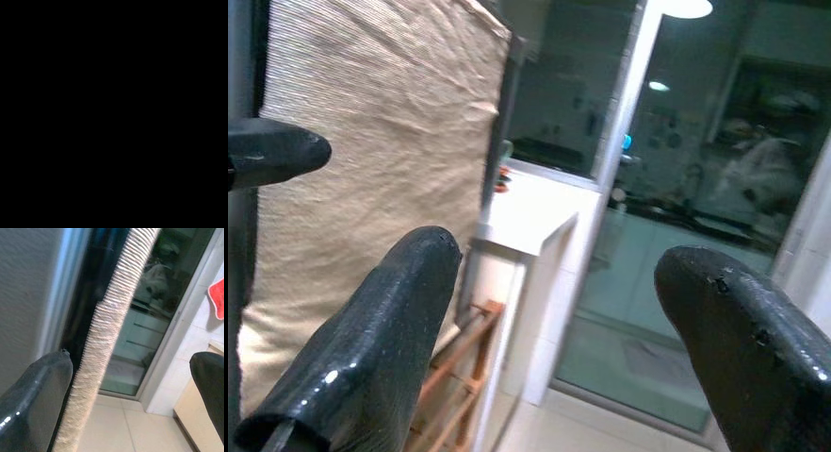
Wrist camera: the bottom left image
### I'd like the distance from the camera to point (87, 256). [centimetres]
That's 9.3cm.

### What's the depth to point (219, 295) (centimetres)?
104.0cm or so.

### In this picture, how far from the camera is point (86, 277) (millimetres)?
Its depth is about 95mm.

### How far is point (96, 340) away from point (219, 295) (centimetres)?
114.8cm

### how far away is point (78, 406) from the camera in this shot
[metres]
Its depth is about 0.120m.

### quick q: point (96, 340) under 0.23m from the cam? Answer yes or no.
yes

